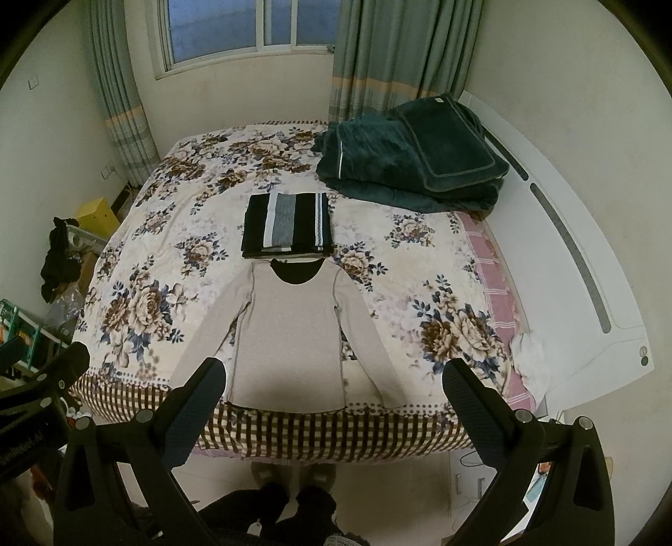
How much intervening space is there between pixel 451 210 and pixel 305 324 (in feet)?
2.912

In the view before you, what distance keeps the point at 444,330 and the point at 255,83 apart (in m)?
1.928

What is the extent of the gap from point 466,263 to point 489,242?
299 mm

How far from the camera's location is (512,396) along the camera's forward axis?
0.618 m

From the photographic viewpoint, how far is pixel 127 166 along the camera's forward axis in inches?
63.23

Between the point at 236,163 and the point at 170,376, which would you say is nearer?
the point at 170,376

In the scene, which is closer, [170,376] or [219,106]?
[170,376]

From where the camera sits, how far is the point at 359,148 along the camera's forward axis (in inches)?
39.70

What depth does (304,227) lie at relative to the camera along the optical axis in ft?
2.507

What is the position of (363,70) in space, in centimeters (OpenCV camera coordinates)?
(20.3, -142.5, 127.8)

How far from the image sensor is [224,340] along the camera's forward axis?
672mm

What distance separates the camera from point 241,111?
5.054 feet

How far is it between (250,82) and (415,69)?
1158mm

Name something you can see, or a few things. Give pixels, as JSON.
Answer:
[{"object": "white headboard", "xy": [580, 268]}]

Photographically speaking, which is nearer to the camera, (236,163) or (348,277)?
(348,277)

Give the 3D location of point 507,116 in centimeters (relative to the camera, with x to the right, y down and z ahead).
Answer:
(94.0, -90.1, 92.6)

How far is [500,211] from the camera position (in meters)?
1.079

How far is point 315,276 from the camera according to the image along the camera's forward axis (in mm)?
805
